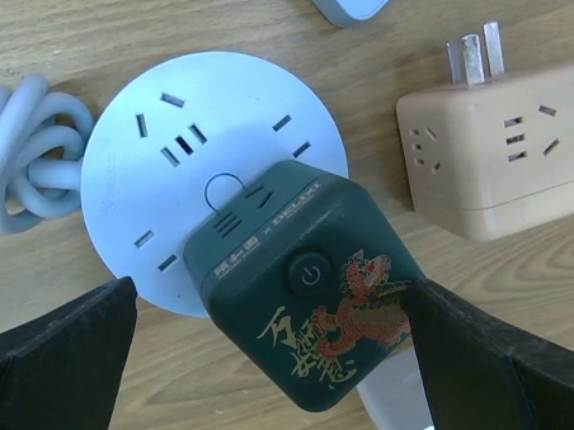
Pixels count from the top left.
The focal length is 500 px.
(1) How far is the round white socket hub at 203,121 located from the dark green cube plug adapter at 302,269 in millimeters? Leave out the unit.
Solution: 72
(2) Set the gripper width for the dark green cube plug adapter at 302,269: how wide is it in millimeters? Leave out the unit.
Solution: 75
